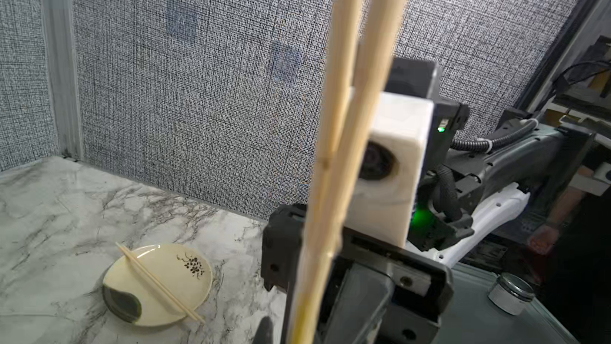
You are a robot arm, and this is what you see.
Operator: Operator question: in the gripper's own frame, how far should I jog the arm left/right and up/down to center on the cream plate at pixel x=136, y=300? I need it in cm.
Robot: Left by 19.7 cm, then down by 19.1 cm.
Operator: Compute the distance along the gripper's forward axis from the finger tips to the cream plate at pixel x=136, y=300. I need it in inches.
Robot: 6.8 in.
